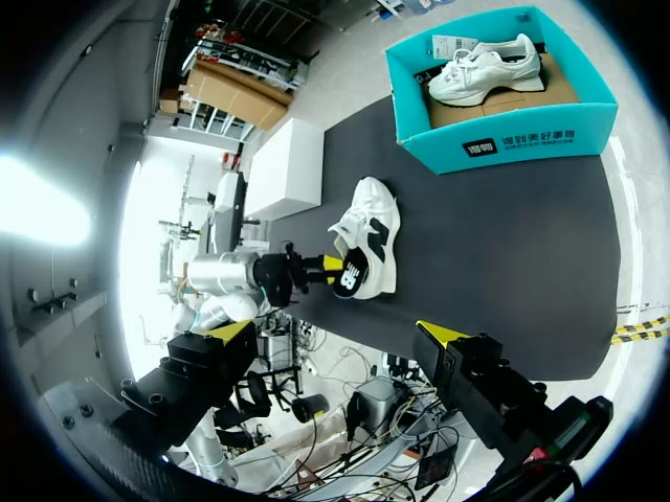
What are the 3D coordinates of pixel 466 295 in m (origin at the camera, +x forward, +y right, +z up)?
(0.365, 0.248, -0.093)

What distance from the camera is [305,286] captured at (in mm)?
483

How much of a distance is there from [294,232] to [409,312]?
548 millimetres

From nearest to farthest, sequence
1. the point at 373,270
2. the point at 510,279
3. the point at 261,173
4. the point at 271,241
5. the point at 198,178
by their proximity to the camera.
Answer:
the point at 510,279 → the point at 373,270 → the point at 261,173 → the point at 271,241 → the point at 198,178

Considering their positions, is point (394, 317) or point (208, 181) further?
point (208, 181)

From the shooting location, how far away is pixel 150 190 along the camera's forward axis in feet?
10.53

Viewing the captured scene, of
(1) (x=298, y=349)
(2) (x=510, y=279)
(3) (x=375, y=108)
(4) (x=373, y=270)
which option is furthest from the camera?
(1) (x=298, y=349)

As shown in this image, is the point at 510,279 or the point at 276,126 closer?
the point at 510,279

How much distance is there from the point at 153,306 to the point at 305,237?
4.37m

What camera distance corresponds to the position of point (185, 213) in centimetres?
349.8

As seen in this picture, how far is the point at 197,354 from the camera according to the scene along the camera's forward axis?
0.203ft

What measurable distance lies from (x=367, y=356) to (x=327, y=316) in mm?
1008

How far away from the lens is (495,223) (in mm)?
330

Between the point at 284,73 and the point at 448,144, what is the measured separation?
3621mm

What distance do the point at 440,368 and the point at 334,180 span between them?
669 mm

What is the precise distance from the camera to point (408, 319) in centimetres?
45.6

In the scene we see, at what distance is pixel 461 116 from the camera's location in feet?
1.21

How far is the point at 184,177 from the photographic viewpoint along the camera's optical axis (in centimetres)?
369.1

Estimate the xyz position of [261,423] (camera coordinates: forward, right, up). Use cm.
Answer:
(296.1, -139.9, -327.2)

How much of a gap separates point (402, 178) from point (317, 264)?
284 millimetres

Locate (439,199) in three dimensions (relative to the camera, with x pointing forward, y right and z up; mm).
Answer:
(424, 215, 100)

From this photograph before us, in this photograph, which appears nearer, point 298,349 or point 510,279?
point 510,279

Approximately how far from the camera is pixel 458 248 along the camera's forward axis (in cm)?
38.7
